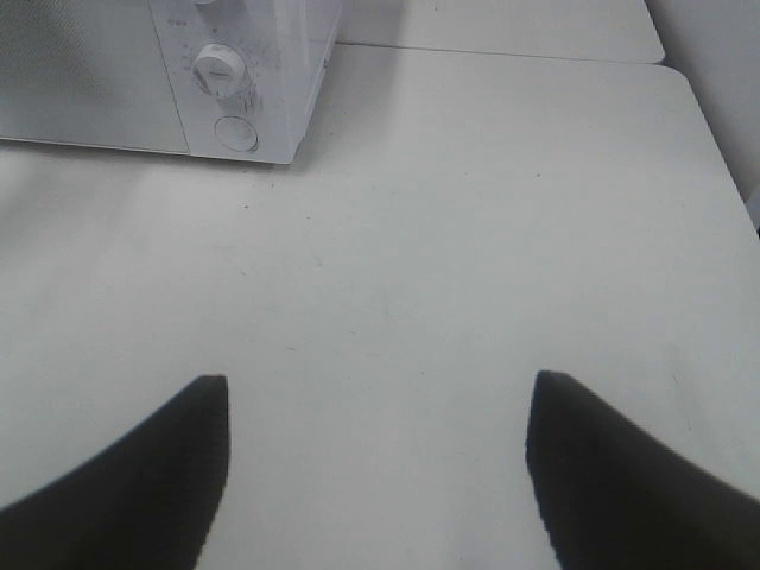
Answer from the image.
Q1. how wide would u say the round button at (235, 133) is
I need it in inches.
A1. 1.4 inches

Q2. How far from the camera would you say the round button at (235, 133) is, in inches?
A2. 20.0 inches

